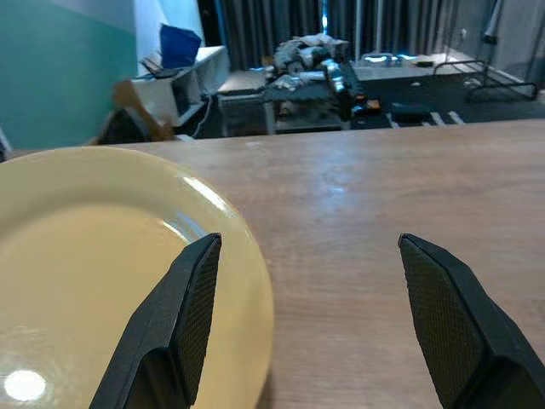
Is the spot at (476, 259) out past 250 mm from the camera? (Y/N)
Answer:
Y
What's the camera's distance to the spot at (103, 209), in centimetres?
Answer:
19.4 cm
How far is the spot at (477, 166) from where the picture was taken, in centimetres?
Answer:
46.8 cm
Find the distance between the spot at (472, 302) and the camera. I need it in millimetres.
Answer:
74 mm
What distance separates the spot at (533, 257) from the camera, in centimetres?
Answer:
31.0 cm
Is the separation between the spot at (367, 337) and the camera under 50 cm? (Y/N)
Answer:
Y
